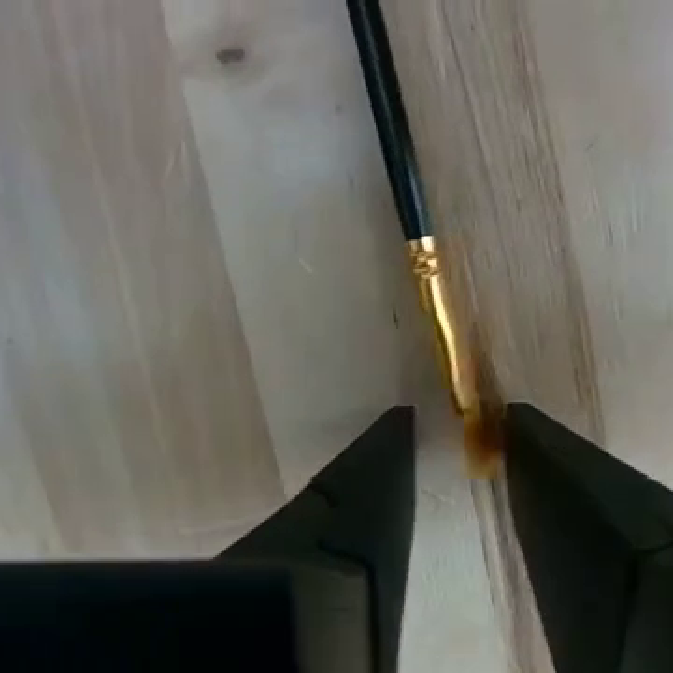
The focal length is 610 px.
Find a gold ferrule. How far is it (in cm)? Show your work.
Pixel: (425, 253)
Edge pixels: (419, 240), (468, 412)
Span in pixels = √((468 - 419)² + (412 - 240)²) = 179 px
Actual span ≈ 3.1 cm
Depth = focal length · actual span / span in pixels = 610 · 3.1 / 179 = 10.6 cm
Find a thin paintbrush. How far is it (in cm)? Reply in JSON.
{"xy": [466, 372], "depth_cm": 10.4}
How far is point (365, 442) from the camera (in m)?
0.087
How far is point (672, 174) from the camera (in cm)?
10.0
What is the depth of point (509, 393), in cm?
10.6
